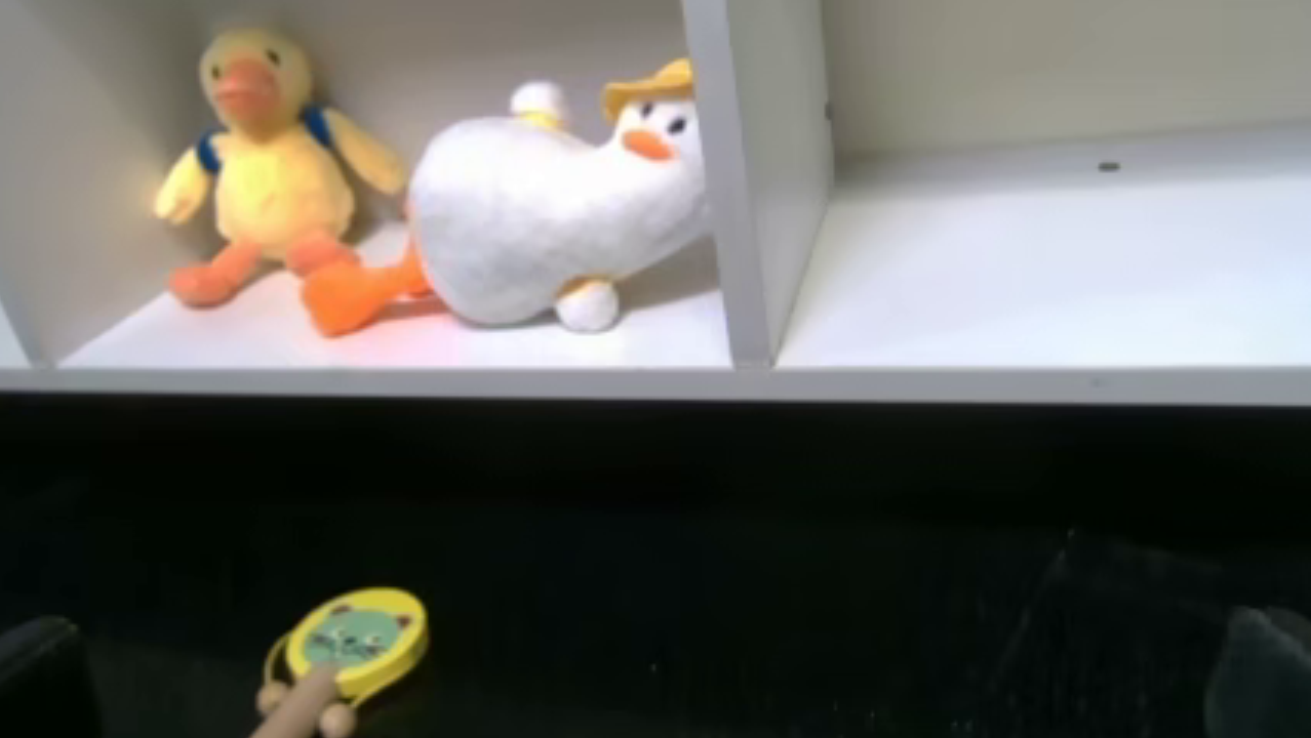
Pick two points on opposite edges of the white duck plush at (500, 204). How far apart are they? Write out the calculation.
Physical size ≈ 7.5 cm
Opposite edges: (487, 118), (518, 322)
Apparent size = √((518 − 487)² + (322 − 118)²) = 206 px
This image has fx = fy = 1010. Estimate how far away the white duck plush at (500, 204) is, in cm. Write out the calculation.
Depth = focal length × physical size ÷ apparent size = 1010 × 7.5 ÷ 206 = 36.8 cm
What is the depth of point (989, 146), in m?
0.457
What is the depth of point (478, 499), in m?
0.435
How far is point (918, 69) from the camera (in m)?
0.449
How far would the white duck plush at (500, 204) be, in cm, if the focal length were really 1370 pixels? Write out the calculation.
Depth = focal length × physical size ÷ apparent size = 1370 × 7.5 ÷ 206 = 49.9 cm
